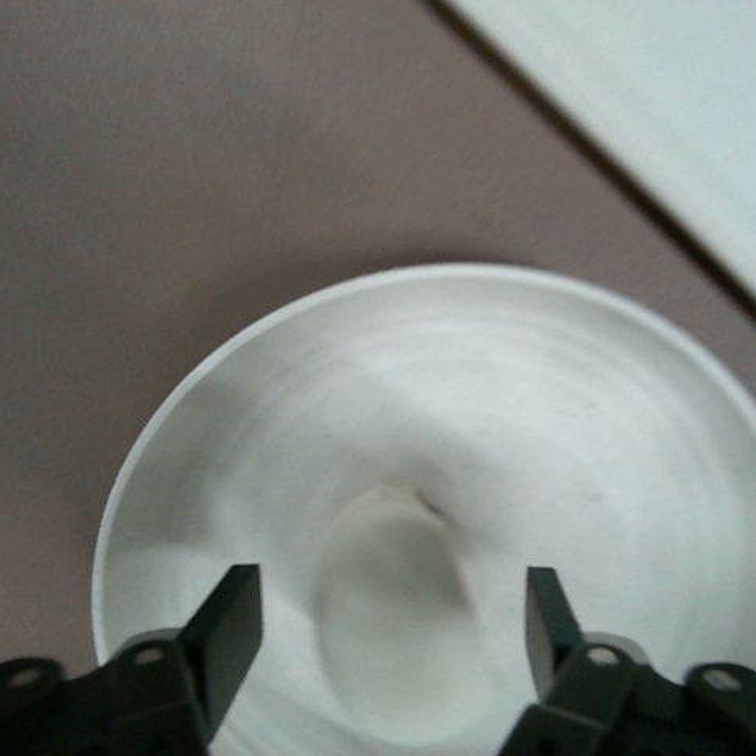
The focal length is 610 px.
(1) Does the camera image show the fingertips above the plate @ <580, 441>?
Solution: No.
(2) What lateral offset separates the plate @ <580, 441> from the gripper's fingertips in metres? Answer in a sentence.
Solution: Laterally, the plate @ <580, 441> lies away from the gripper tips by 0.054 m to the right.
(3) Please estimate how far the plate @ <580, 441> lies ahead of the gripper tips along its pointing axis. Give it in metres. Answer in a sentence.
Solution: Along the tool axis, the plate @ <580, 441> sits beyond the tool tip by 0.019 m.
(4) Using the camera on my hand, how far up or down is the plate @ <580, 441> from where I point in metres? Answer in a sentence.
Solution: The TCP, moving up or down in the tool frame to center on the plate @ <580, 441>, needs to go 0.044 m up.
